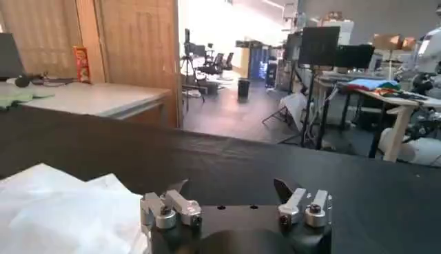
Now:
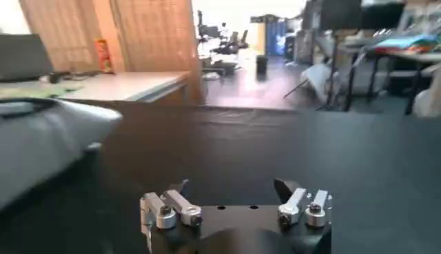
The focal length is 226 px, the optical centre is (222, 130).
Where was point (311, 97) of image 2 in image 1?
[288, 124]
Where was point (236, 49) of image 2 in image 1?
[219, 70]
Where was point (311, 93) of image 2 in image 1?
[288, 120]
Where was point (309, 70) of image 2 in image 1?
[288, 98]
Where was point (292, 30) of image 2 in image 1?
[274, 58]
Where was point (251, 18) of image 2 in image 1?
[237, 42]
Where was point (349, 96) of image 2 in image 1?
[322, 127]
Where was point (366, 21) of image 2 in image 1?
[340, 59]
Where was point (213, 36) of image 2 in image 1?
[199, 54]
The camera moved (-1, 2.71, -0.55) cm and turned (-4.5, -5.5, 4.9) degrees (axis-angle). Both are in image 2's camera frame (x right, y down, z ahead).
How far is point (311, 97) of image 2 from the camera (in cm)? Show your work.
Same point in image 1: (288, 124)
Lens distortion: small
Corrected for the turn = (288, 124) rotated by (4.5, 5.5, -4.9) degrees = (311, 99)
Parallax in y = 99 - 97 = 2 px, too small to triangulate
Estimated depth ≈ 351.4 cm
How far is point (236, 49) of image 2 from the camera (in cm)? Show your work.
Same point in image 1: (219, 70)
Lens distortion: small
Corrected for the turn = (219, 70) rotated by (4.5, 5.5, -4.9) degrees = (235, 50)
Parallax in x = 235 - 236 = -1 px, too small to triangulate
Estimated depth ≈ 608.8 cm
